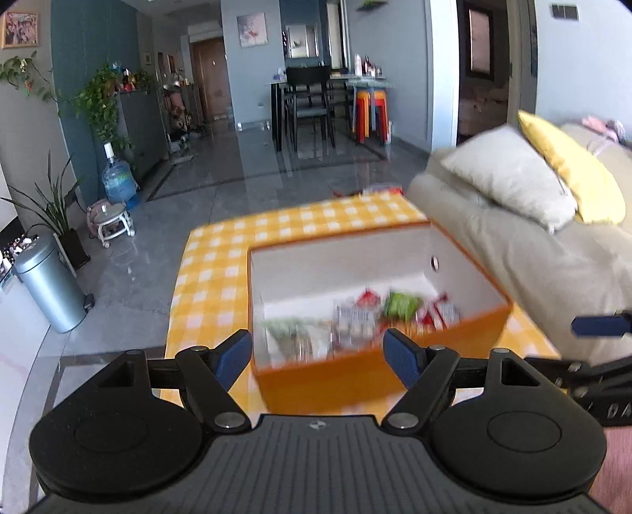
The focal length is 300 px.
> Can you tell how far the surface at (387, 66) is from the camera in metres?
2.43 m from the camera.
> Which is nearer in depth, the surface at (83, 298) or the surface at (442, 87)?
That's the surface at (83, 298).
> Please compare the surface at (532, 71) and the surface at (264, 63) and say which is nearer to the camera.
Going with the surface at (532, 71).
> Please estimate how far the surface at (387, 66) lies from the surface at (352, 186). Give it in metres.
approx 1.63 m
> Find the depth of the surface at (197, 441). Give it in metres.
0.05 m, roughly.
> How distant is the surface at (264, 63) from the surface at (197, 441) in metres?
4.85 m or so.
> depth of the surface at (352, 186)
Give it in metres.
That's 1.91 m.
